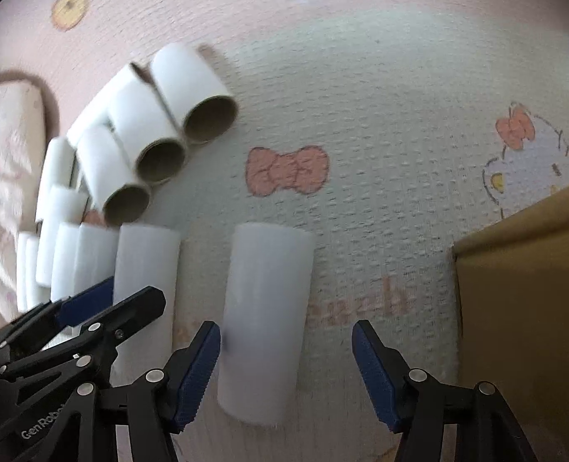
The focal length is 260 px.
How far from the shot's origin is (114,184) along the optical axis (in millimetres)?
140

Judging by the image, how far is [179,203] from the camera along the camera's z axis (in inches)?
6.72

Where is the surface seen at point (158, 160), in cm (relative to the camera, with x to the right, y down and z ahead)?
(-9.2, -5.4, 16.9)

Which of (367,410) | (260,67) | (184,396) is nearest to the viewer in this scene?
(184,396)

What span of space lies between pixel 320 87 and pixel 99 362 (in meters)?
0.201

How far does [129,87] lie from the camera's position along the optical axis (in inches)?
6.25

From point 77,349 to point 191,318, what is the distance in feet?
0.286

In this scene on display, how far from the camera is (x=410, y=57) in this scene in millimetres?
148

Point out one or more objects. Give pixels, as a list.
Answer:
- brown cardboard box (533, 309)

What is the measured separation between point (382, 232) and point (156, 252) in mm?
134

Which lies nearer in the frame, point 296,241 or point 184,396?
point 184,396

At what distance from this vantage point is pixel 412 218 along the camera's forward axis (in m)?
0.138

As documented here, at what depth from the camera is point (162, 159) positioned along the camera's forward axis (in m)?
0.169

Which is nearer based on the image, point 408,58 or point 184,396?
point 184,396

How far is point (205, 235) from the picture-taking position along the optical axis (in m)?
0.163

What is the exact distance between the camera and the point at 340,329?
0.138 meters

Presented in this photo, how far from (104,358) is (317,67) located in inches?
8.61

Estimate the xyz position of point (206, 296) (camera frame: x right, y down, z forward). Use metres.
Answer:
(-0.051, 0.042, 0.157)
